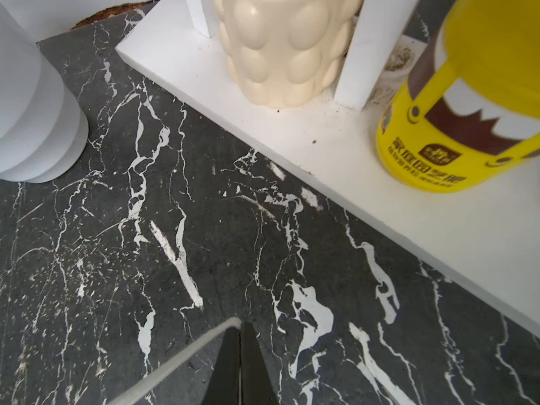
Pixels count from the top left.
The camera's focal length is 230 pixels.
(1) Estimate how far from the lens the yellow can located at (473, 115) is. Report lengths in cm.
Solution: Around 10.7 cm.
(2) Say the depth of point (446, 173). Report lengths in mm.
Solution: Around 140 mm.
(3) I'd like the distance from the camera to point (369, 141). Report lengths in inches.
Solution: Around 7.3 in.
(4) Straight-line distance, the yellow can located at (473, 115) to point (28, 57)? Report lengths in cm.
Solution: Around 27.2 cm.
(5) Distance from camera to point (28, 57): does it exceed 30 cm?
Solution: No.
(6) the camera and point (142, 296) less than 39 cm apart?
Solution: Yes.
